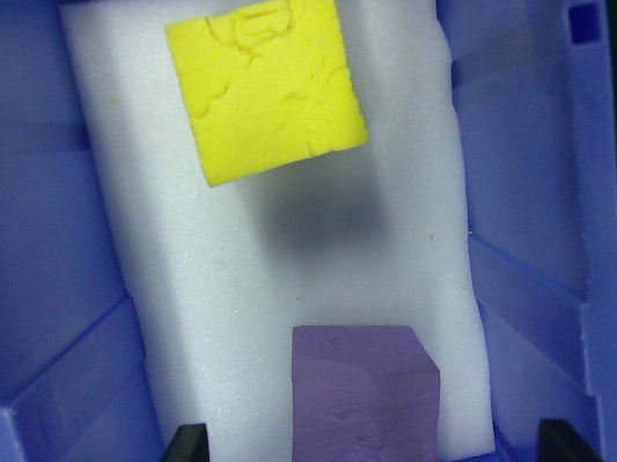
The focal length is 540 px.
Pick the farther one: the point at <37, 432> or the point at <154, 118>.

point at <154, 118>

What's the range from the camera to the point at <124, 103> (cm)? Just the number.

24.5

What distance is there between the point at <552, 412> and the purple block near <364, 415> (cm)? Just the number.

7.3

